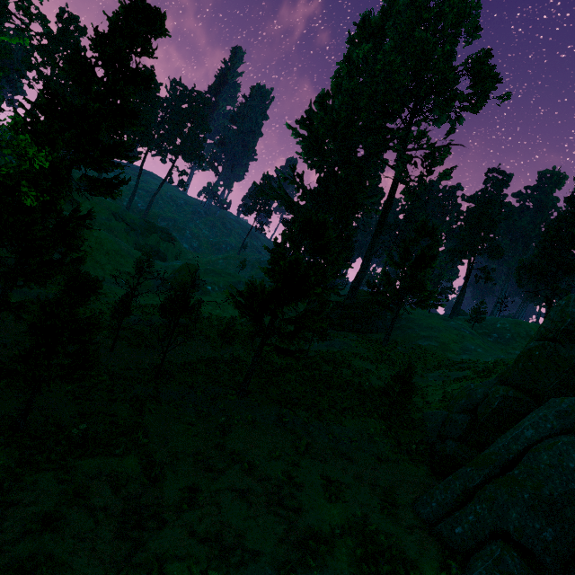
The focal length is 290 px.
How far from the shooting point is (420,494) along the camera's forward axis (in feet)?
40.0

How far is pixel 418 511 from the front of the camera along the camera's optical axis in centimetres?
1103

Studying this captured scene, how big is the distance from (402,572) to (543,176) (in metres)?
98.3

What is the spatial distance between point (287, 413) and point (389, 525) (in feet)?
20.7

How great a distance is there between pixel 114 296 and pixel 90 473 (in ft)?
94.9

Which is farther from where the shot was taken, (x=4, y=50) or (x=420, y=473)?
(x=4, y=50)

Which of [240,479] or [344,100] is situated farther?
[344,100]

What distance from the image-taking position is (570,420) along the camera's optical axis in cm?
1072

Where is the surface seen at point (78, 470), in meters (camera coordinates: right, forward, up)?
(-6.85, 9.43, -6.00)

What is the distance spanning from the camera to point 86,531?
7.72 metres

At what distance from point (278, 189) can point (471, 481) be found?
1993 inches

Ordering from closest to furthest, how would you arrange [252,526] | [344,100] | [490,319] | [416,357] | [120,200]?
[252,526]
[416,357]
[344,100]
[490,319]
[120,200]

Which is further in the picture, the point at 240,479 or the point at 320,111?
the point at 320,111

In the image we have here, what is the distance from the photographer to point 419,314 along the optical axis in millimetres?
50938

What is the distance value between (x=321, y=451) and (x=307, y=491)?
9.70 feet

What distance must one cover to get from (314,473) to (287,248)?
134ft

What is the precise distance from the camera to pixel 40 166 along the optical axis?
17.5 m

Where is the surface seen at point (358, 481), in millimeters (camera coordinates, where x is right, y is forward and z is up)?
(2953, 12039, -8108)

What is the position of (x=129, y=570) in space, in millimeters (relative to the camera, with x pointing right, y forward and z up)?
(-3809, 6945, -6826)

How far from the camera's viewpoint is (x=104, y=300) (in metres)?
32.0

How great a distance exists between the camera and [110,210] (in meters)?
60.1

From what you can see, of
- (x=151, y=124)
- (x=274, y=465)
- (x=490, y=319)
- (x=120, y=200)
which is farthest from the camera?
(x=120, y=200)

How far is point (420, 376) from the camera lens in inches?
1114
